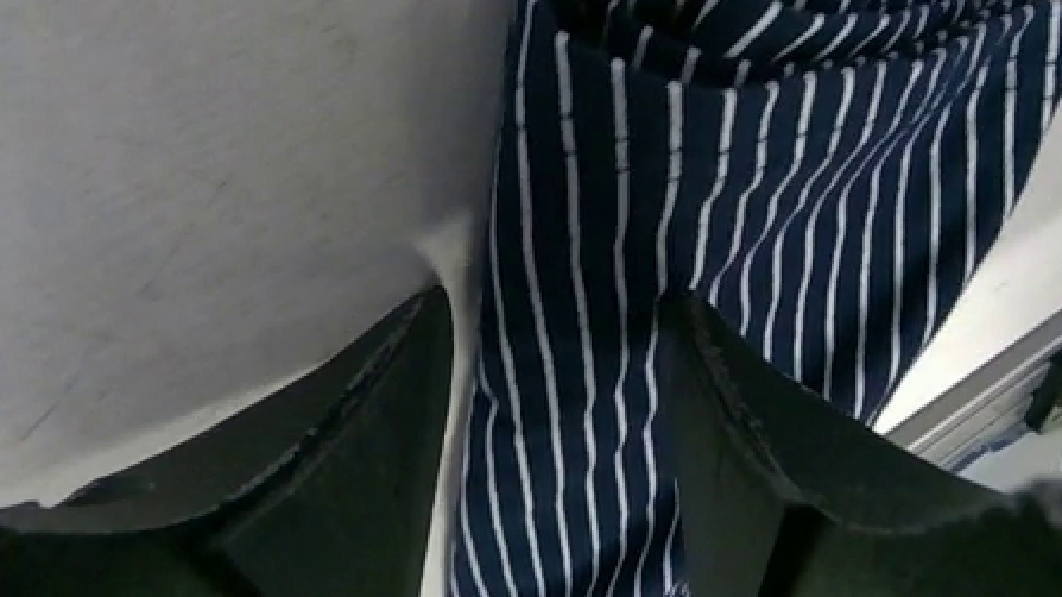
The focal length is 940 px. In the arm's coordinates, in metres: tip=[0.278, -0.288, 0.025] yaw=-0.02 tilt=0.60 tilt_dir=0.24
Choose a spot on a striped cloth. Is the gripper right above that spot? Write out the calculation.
Striped cloth: pixel (794, 139)
Going straight down, the gripper lands at: (560, 306)
Error right in the image ≈ 0.036 m
Error up in the image ≈ 0.025 m
Image right, in the arm's axes = (cos(yaw), sin(yaw)) = (cos(-0.02), sin(-0.02)) = (1.000, -0.020)
Image up, in the arm's axes = (-sin(yaw), cos(yaw)) = (0.020, 1.000)
Move = error right · image right + error up · image up = 0.036 · (1.000, -0.020) + 0.025 · (0.020, 1.000) = (0.036, 0.024) m
Target = tip + move = (0.278, -0.288) + (0.036, 0.024) = (0.314, -0.264) m
Length of the move = √(0.036² + 0.024²) = 0.043 m
Lined up (within 0.02 m)? 0.043 ≥ 0.02, so no
